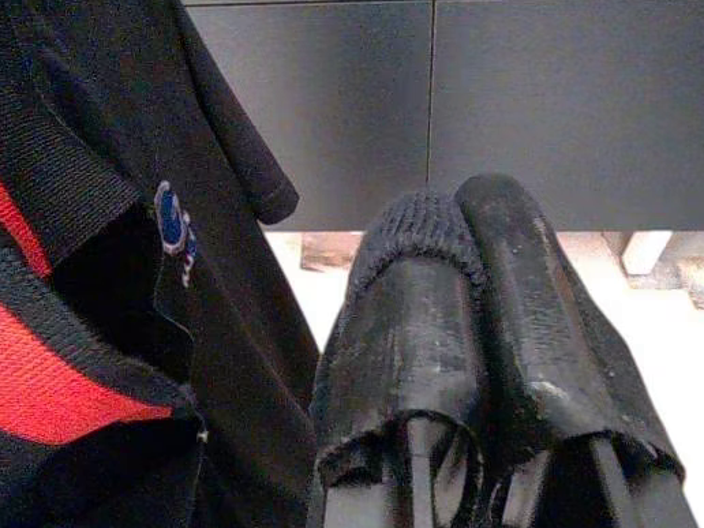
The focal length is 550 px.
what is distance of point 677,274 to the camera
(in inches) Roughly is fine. 36in.
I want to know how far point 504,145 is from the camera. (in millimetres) The depth is 611mm.
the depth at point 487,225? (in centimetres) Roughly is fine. Point 487,225 sits about 7cm away.
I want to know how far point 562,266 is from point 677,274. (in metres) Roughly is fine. Estimated: 0.98m.
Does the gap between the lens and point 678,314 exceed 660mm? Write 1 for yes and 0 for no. 1
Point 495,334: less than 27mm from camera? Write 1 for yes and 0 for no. 0
